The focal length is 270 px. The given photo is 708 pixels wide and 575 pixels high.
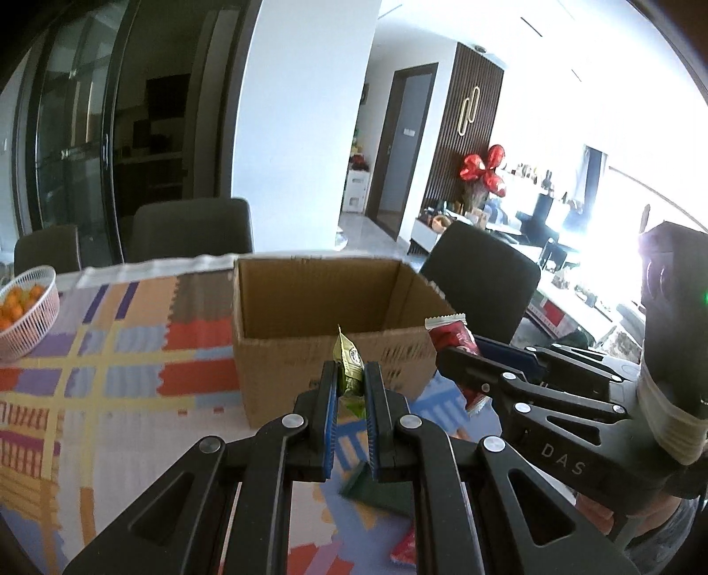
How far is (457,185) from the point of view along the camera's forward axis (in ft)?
7.987

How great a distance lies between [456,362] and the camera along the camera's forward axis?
13.7 cm

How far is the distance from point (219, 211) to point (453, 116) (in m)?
2.348

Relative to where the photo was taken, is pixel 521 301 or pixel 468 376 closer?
pixel 468 376

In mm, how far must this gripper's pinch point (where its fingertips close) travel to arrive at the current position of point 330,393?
40

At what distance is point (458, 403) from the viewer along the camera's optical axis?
0.368 m

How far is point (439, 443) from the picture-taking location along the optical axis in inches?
2.50

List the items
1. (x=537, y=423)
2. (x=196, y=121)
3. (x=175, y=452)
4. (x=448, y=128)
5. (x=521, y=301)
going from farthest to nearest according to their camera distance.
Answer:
(x=448, y=128)
(x=196, y=121)
(x=521, y=301)
(x=175, y=452)
(x=537, y=423)

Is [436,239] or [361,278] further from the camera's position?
[436,239]

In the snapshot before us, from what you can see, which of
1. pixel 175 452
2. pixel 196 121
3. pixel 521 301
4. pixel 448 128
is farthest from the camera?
pixel 448 128

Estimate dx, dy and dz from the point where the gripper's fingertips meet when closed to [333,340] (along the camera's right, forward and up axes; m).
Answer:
(-0.014, 0.096, 0.002)

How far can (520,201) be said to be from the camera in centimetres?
299.0

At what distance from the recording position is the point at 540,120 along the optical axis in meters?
2.151

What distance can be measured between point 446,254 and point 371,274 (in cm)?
55.7

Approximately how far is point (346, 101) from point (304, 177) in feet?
1.523

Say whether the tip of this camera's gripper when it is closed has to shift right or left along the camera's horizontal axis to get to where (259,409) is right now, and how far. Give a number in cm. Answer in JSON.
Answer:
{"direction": "left", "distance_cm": 9.5}

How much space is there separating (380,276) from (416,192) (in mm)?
2456

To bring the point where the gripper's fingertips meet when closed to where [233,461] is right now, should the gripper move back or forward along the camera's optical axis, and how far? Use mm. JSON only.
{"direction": "back", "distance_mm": 70}

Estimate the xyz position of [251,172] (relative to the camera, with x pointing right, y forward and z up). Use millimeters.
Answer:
(-482, 1156, 623)

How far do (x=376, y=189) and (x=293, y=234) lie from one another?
7.913 feet

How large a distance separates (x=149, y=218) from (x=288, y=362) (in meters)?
0.679

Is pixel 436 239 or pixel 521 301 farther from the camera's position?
pixel 436 239

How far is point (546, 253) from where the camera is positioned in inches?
118.91

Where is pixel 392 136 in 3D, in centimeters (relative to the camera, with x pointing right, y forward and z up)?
(54.1, 305.7, 214.4)

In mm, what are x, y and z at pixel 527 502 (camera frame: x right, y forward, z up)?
(44, 42, -50)

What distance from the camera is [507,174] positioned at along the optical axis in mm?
2438

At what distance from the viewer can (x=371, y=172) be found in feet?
10.949
